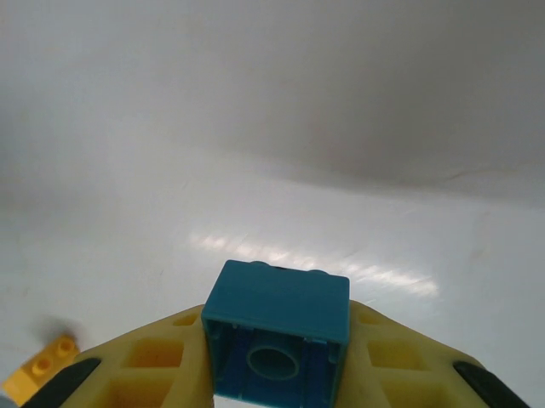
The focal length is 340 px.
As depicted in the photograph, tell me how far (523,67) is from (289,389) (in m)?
0.13

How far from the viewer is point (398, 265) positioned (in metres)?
0.15

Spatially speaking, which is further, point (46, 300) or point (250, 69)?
point (46, 300)

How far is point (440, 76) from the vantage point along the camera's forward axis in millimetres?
123

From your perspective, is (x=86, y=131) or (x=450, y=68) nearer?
(x=450, y=68)

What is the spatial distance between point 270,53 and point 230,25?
2.1cm

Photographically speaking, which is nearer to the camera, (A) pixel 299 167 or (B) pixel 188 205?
(A) pixel 299 167

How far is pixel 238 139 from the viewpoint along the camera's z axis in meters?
0.15

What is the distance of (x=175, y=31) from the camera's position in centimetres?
14.5

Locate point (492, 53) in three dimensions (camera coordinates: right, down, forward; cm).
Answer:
(7.8, -5.3, 11.7)

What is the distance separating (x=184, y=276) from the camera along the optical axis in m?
0.18

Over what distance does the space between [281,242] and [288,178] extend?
0.104 feet

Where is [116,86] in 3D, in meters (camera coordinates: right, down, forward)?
(-0.074, -0.057, 0.160)

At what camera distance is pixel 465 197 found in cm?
13.2

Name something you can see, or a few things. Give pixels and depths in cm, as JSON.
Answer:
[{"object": "blue lego", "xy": [280, 302], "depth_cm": 7.6}, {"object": "small yellow lego", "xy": [43, 369], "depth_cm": 19.9}]

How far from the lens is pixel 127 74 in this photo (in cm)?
15.7

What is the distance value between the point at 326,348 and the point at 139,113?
138 millimetres

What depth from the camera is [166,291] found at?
0.19m
